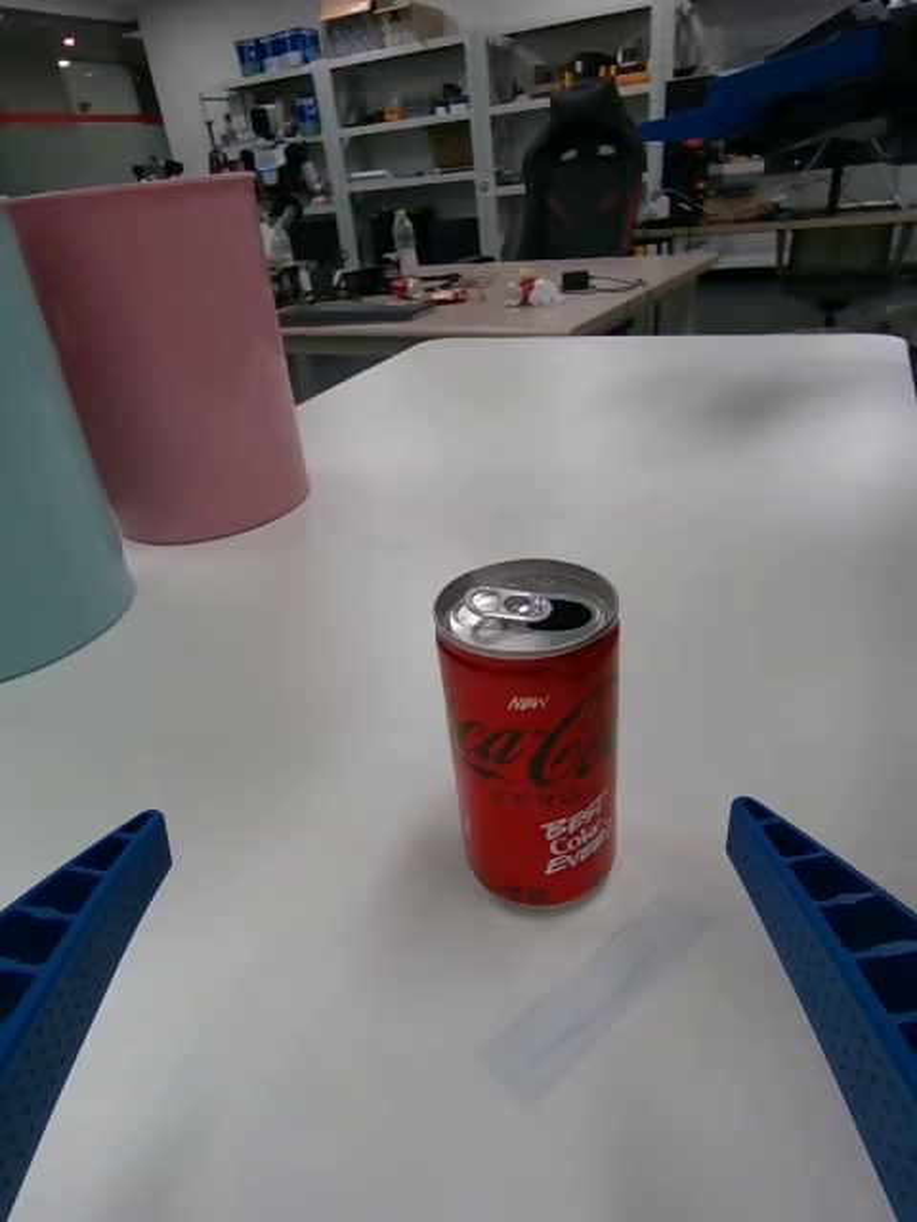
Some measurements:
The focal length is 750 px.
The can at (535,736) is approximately 49 mm in width.
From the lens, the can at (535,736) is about 206 mm away.
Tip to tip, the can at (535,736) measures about 111 mm.
